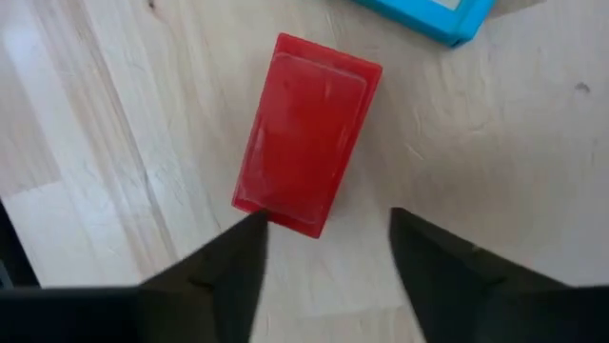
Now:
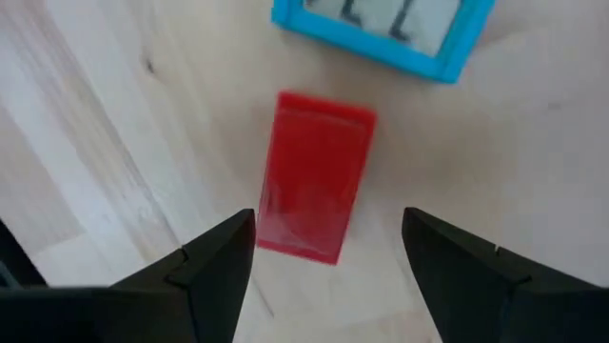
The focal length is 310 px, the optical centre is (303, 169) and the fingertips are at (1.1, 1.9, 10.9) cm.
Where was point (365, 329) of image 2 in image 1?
[346, 323]
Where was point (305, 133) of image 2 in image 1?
[300, 81]
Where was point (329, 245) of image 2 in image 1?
[314, 212]
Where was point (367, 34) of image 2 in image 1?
out of view
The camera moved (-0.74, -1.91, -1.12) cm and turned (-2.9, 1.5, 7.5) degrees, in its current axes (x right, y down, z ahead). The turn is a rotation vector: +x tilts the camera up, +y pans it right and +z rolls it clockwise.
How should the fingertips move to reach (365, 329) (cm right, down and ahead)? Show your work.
In image 1: (346, 323)
Lens distortion: small
With the camera's turn undone = (346, 323) rotated by (2.9, -1.5, -7.5) degrees = (355, 297)
Shift in y = 297 - 329 = -32 px
Pixels from centre = 297 - 169 = 128 px
Depth = (focal length × move down - pixels from centre × move ahead) / shift = (310 × (-1.91) - 128 × (-1.12)) / (-32) = (-592.1 - (-143.36)) / (-32) = -448.74 / (-32) = 14.0 cm
Right of the camera = (x - centre x) × depth / focal length = (365 - 303) × 14.0 / 310 = 2.8 cm
Down from the camera = (y - centre y) × depth / focal length = (329 - 169) × 14.0 / 310 = 7.2 cm
Offset = (right, down, depth) - fingertips = (2.8, 7.2, 14.0) - (1.1, 1.9, 10.9) = (1.7, 5.3, 3.1) cm
Between the fingers? no
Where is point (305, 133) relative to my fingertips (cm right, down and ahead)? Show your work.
In image 1: (300, 81)
Lens distortion: small
With the camera's turn undone = (300, 81) rotated by (2.9, -1.5, -7.5) degrees = (279, 65)
Shift in y = 65 - 133 = -68 px
Pixels from centre = 65 - 169 = -104 px
Depth = (focal length × move down - pixels from centre × move ahead) / shift = (310 × (-1.91) - (-104) × (-1.12)) / (-68) = (-592.1 - 116.48) / (-68) = -708.58 / (-68) = 10.4 cm
Right of the camera = (x - centre x) × depth / focal length = (305 - 303) × 10.4 / 310 = 0.1 cm
Down from the camera = (y - centre y) × depth / focal length = (133 - 169) × 10.4 / 310 = -1.2 cm
Offset = (right, down, depth) - fingertips = (0.1, -1.2, 10.4) - (1.1, 1.9, 10.9) = (-1.0, -3.1, -0.5) cm
Between the fingers? no
